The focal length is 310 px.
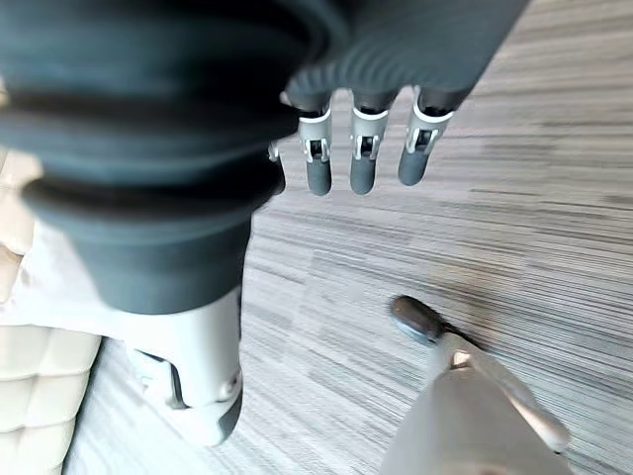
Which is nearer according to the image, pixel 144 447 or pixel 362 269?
pixel 362 269

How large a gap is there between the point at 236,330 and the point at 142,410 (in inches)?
44.02

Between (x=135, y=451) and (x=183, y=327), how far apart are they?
1.173 meters

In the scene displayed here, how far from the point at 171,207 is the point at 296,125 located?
1.38 inches

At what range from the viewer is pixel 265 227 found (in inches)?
34.76

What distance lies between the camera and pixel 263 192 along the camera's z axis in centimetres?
6.1

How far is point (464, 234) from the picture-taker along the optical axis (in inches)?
23.66

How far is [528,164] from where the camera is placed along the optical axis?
565 millimetres

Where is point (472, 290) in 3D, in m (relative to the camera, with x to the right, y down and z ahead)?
(0.313, 0.070, 0.578)

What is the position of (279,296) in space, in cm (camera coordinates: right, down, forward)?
(-6.0, 11.3, 80.4)

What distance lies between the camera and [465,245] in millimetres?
596

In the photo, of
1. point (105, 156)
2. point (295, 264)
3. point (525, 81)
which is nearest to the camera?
point (105, 156)

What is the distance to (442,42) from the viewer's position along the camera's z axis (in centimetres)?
6.6

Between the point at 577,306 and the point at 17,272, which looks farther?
the point at 17,272

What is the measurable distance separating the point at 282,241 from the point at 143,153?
795 mm

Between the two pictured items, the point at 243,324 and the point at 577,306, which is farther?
the point at 243,324

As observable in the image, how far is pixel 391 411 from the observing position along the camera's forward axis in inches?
23.96

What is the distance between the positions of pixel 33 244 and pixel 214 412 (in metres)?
1.135

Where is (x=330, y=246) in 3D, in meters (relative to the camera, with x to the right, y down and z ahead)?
(0.069, -0.014, 0.754)

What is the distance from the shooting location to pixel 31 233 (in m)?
0.965

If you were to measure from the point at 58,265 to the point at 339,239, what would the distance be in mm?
854

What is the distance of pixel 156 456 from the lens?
91.1cm

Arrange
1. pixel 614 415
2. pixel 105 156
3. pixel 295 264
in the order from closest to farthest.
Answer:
pixel 105 156 → pixel 614 415 → pixel 295 264
